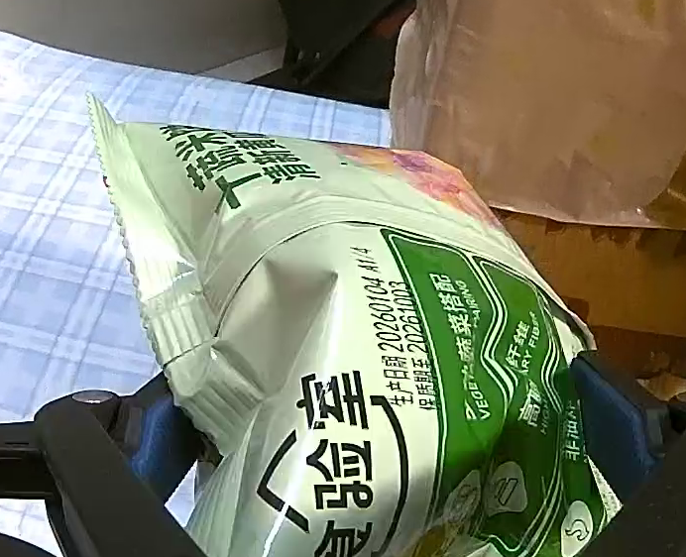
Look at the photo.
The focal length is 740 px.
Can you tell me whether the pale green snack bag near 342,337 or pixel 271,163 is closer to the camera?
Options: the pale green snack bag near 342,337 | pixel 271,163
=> the pale green snack bag near 342,337
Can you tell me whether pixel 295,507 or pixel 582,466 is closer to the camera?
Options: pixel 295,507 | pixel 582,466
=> pixel 295,507
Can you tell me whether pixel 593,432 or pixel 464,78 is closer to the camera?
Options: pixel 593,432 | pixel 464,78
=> pixel 593,432
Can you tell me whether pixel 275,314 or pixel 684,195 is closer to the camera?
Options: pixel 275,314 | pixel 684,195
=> pixel 275,314
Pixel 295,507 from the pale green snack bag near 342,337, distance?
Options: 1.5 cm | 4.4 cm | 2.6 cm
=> 2.6 cm
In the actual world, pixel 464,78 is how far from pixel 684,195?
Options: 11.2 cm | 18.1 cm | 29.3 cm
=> 11.2 cm
